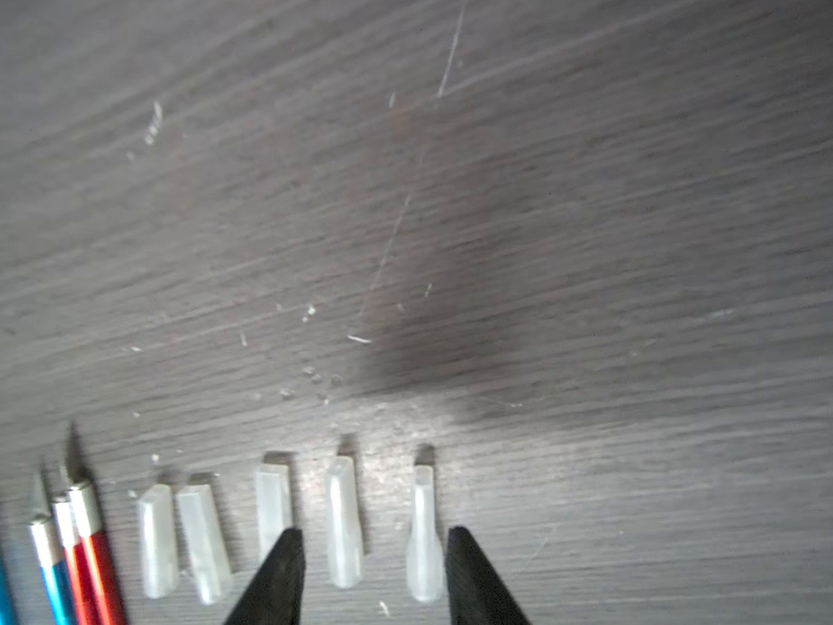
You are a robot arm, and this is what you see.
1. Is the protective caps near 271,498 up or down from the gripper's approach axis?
down
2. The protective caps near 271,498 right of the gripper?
no
